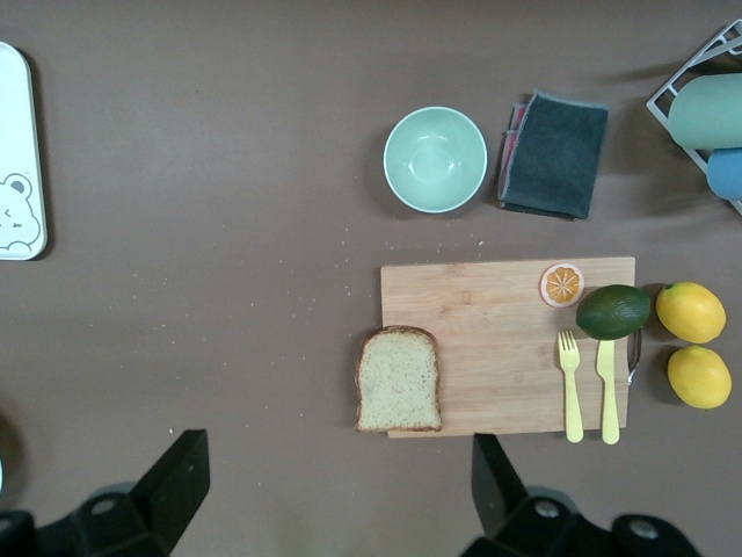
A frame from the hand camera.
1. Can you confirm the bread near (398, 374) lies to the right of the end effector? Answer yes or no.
yes
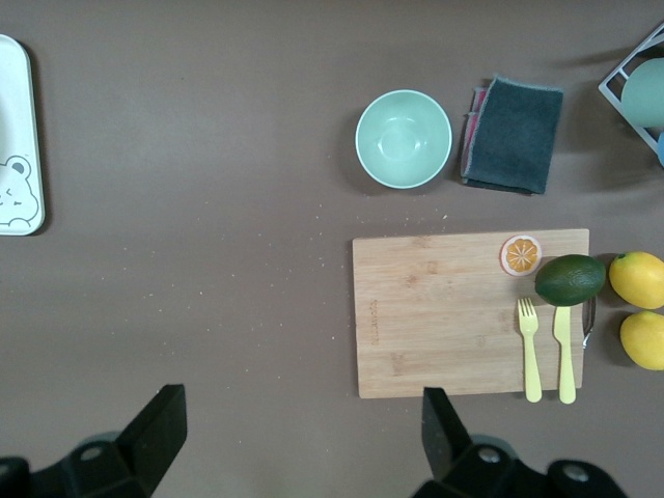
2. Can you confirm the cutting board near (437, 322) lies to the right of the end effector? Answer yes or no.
yes
